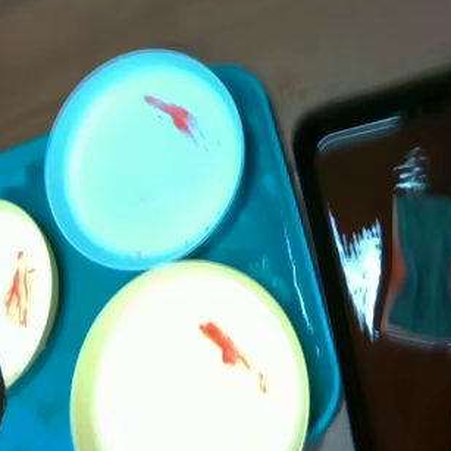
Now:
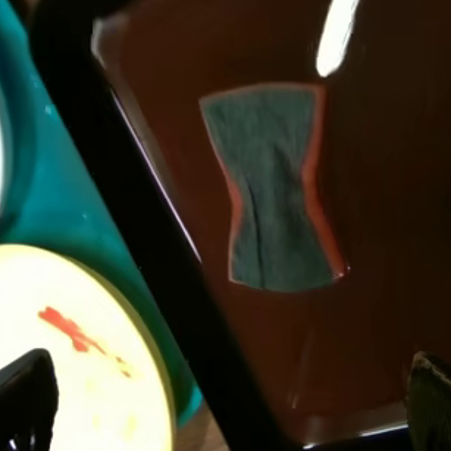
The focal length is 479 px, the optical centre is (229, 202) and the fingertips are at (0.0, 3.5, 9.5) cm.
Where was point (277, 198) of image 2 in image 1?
[440, 271]
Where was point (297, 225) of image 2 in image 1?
[447, 296]
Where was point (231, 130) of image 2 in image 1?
[413, 219]
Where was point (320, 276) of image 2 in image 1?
out of view
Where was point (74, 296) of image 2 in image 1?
[239, 316]
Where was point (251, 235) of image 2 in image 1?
[412, 294]
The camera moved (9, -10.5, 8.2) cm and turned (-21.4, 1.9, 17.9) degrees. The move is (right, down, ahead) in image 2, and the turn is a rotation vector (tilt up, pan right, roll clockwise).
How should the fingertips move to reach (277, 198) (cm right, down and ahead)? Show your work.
Match in image 1: (440, 271)
Lens distortion: small
Corrected for the turn = (440, 271) rotated by (21.4, -1.9, -17.9) degrees = (413, 24)
Shift in y = 24 - 198 = -174 px
Pixels from centre = 24 - 202 = -178 px
Depth = (focal length * move down - pixels from centre * move ahead) / shift = (479 * (-10.5) - (-178) * 8.2) / (-174) = (-5029.5 - (-1459.6)) / (-174) = -3569.9 / (-174) = 20.5 cm
Right of the camera = (x - centre x) * depth / focal length = (277 - 229) * 20.5 / 479 = 2.1 cm
Down from the camera = (y - centre y) * depth / focal length = (198 - 202) * 20.5 / 479 = -0.2 cm
From the fingertips = (right, down, depth) - fingertips = (2.1, -0.2, 20.5) - (0.0, 3.5, 9.5) = (2.1, -3.7, 11.0) cm
If I closed now, would that point be between the fingertips? no
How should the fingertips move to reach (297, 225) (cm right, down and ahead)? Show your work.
Match in image 1: (447, 296)
Lens distortion: small
Corrected for the turn = (447, 296) rotated by (21.4, -1.9, -17.9) degrees = (423, 47)
Shift in y = 47 - 225 = -178 px
Pixels from centre = 47 - 202 = -155 px
Depth = (focal length * move down - pixels from centre * move ahead) / shift = (479 * (-10.5) - (-155) * 8.2) / (-178) = (-5029.5 - (-1271)) / (-178) = -3758.5 / (-178) = 21.1 cm
Right of the camera = (x - centre x) * depth / focal length = (297 - 229) * 21.1 / 479 = 3.0 cm
Down from the camera = (y - centre y) * depth / focal length = (225 - 202) * 21.1 / 479 = 1.0 cm
From the fingertips = (right, down, depth) - fingertips = (3.0, 1.0, 21.1) - (0.0, 3.5, 9.5) = (3.0, -2.5, 11.6) cm
If I closed now, would that point be between the fingertips? no
